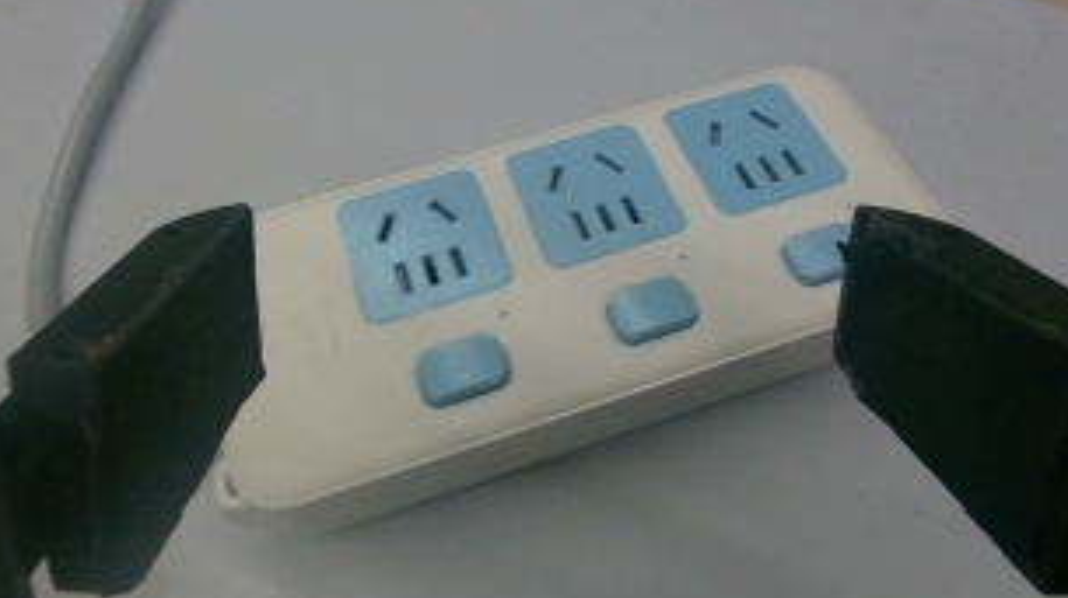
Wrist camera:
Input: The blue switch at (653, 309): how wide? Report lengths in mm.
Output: 12 mm
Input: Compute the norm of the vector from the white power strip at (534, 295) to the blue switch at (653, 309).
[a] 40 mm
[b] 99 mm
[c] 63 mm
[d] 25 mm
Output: d
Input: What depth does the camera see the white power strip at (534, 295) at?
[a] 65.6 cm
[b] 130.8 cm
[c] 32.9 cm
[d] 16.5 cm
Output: d
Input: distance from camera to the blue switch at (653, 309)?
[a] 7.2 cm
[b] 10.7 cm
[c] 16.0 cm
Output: c
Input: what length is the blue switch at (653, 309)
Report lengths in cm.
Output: 1.9 cm
